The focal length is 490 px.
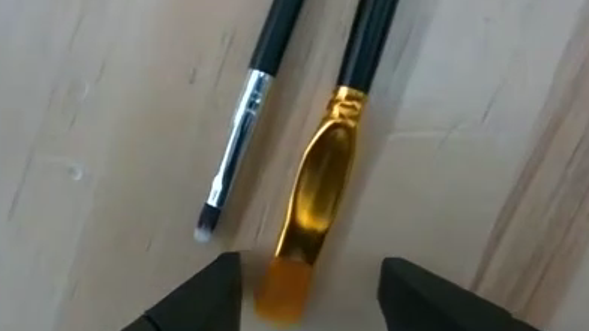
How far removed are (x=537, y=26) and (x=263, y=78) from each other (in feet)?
0.17

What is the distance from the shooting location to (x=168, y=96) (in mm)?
92

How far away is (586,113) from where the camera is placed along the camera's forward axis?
0.302ft

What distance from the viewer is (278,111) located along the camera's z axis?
0.303 ft

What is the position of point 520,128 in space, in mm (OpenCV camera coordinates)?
(42, -7, 92)

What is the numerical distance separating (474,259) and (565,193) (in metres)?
0.02

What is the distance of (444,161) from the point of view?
0.306 feet

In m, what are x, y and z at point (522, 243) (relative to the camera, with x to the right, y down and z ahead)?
(0.044, 0.015, 0.095)

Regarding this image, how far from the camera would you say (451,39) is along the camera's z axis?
91mm

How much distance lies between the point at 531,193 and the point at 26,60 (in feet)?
0.33

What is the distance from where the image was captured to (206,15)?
0.09 meters

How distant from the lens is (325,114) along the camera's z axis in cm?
9.2

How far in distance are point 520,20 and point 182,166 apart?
6.8 centimetres

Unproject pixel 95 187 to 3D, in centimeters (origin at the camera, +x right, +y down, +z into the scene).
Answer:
(-4.0, 0.4, 9.4)

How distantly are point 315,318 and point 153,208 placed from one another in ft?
0.13

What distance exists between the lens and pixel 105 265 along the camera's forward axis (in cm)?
9.6

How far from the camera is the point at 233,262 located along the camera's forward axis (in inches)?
3.76
